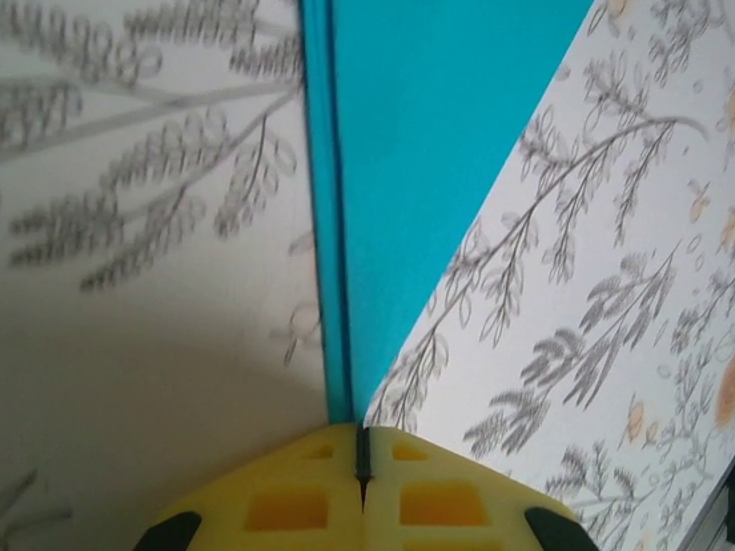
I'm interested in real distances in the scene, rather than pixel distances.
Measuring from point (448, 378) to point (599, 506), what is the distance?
10.7 cm

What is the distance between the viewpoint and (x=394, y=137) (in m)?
0.09

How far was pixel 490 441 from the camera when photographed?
12.6 centimetres

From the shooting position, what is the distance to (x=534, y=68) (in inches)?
4.28

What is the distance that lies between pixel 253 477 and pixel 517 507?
35mm

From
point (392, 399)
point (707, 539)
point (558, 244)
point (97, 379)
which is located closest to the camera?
point (97, 379)

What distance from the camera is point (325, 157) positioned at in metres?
0.08

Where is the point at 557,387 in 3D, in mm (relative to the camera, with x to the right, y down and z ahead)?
(51, 30, 142)

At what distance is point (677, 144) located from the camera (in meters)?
0.16

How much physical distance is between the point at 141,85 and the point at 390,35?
4.1 cm

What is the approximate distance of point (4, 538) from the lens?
0.06 m

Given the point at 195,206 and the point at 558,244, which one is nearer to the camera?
the point at 195,206

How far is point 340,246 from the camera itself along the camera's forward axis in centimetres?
8.6

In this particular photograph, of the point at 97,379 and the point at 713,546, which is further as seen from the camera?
the point at 713,546

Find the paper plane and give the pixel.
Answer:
[441, 103]

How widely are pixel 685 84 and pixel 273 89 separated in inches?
5.54

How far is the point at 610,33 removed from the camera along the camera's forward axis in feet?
0.41

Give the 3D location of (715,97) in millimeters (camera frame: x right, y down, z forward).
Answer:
(116, -59, 172)
